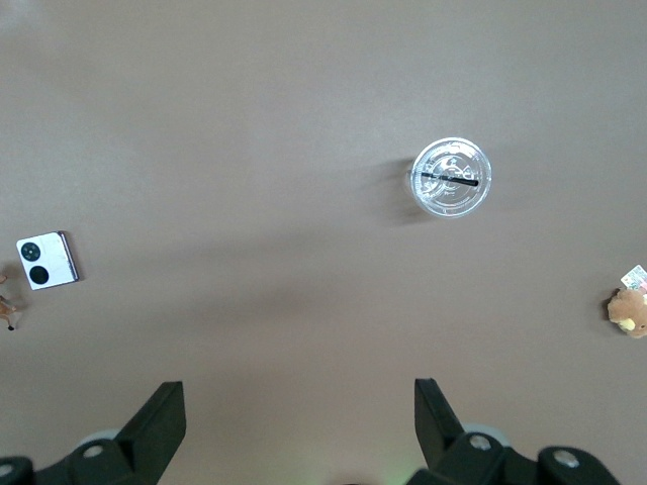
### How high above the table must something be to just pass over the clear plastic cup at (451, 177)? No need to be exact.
It reaches 17 centimeters.

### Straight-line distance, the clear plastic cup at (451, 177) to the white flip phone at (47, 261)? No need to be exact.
About 63 centimeters, straight-line.

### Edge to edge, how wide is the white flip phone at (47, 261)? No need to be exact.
I'd estimate 8 centimeters.

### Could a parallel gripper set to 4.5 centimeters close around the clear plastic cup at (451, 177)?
nope

